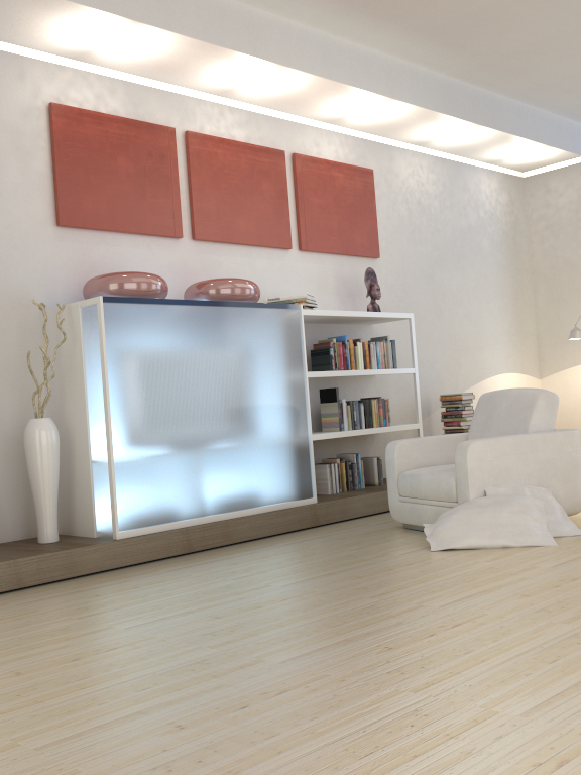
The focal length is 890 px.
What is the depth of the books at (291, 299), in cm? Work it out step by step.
Edges: (267, 298), (316, 302)
Actual size: about 37.7 cm
Apparent size = sqrt((316 - 267)^2 + (302 - 298)^2) = 49 px
Depth = focal length * actual size / apparent size = 890 * 37.7 / 49 = 684.8 cm
